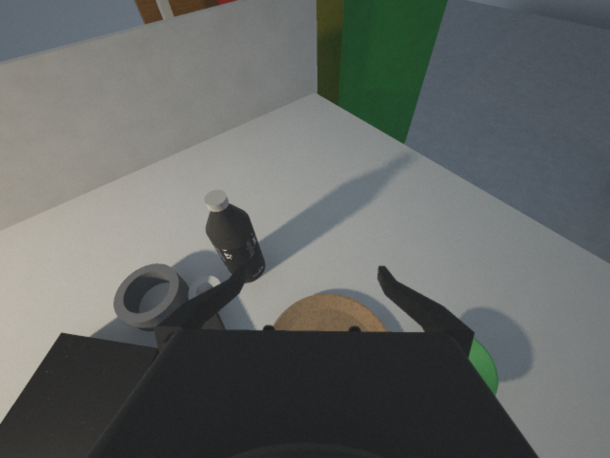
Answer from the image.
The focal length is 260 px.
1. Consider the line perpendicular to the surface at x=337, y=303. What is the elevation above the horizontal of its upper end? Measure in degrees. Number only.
63
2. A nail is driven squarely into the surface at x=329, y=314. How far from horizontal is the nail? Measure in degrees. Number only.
89
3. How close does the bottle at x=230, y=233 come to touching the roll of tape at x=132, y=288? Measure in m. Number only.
0.08
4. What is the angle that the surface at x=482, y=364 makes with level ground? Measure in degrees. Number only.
62
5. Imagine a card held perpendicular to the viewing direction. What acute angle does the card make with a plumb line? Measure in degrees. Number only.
54
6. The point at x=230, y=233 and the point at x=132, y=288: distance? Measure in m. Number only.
0.23
